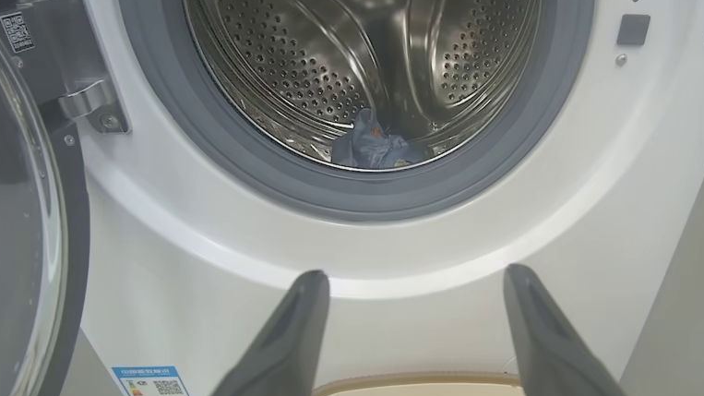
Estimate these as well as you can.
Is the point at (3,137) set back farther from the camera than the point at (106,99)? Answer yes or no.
No
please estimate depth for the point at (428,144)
Maybe 38.6 centimeters.
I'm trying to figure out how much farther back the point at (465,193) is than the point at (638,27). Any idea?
It's 8.3 centimeters deeper.
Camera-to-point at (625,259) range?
38.0 centimeters from the camera.
